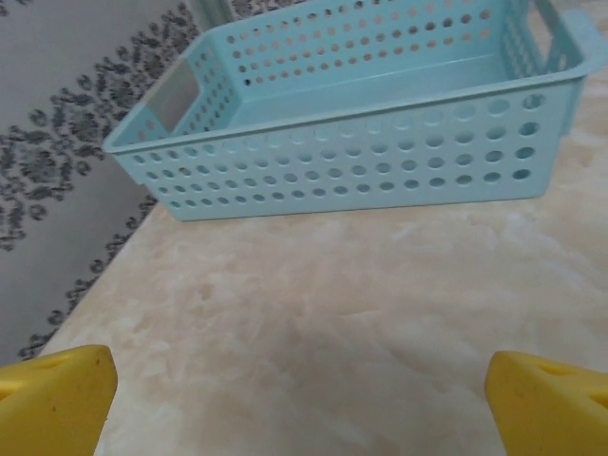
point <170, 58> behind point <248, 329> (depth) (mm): 223
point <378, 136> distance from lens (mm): 204
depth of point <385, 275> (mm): 218
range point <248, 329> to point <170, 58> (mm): 368
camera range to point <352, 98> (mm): 359
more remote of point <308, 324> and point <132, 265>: point <132, 265>
